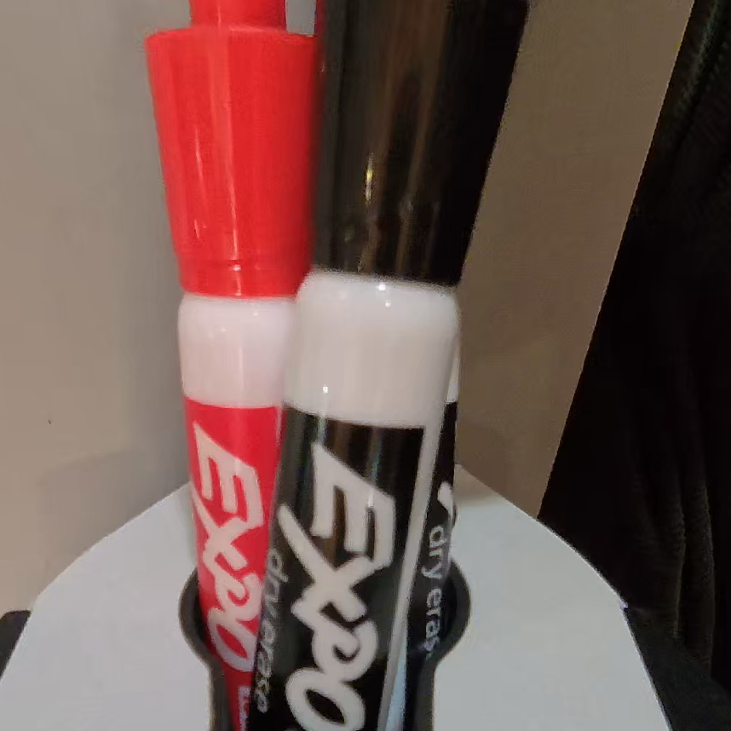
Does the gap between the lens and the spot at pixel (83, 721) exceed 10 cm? nope
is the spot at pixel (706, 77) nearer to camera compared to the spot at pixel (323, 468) nope
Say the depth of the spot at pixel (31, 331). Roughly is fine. 14 cm
